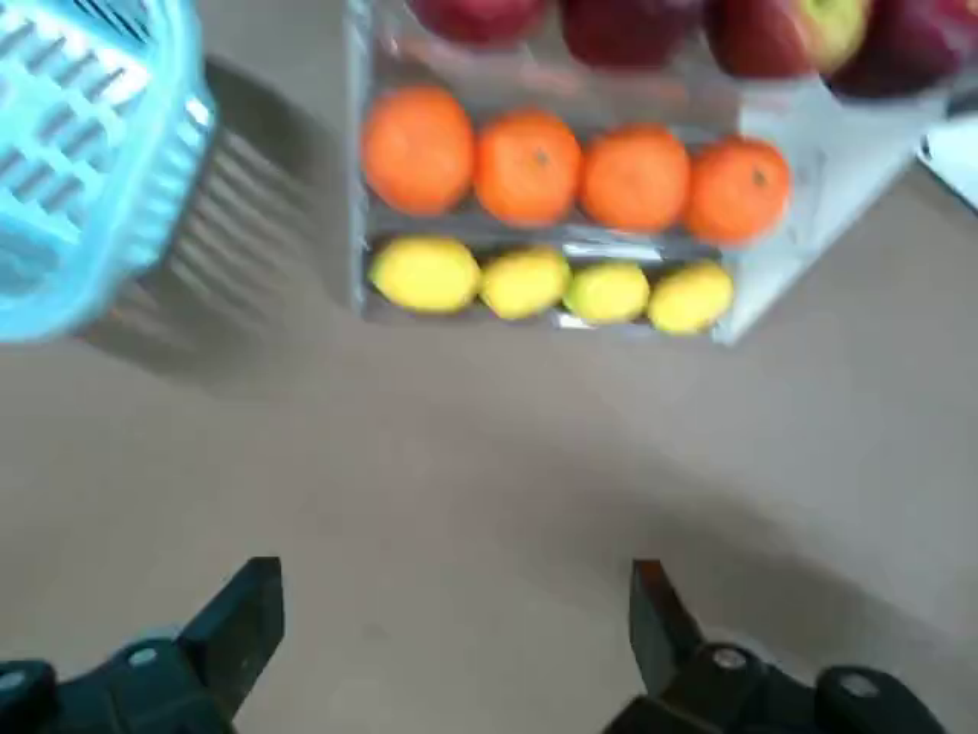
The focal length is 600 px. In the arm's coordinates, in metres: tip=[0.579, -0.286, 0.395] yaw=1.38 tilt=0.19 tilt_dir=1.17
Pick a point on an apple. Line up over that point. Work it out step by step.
Apple: at (761, 38)
Going straight down, the gripper lands at: (411, 360)
Error right in the image ≈ 0.162 m
Error up in the image ≈ 0.187 m
Image right, in the arm's axes = (cos(yaw), sin(yaw)) = (cos(1.38), sin(1.38)) = (0.190, 0.982)
Image up, in the arm's axes = (-sin(yaw), cos(yaw)) = (-0.982, 0.190)
Move = error right · image right + error up · image up = 0.162 · (0.190, 0.982) + 0.187 · (-0.982, 0.190) = (-0.153, 0.195) m
New position = tip + move = (0.579, -0.286) + (-0.153, 0.195) = (0.426, -0.091) m
Distance to move = √((-0.153)² + 0.195²) = 0.248 m
Lined up already (within 0.02 m)? 0.248 ≥ 0.02, so no
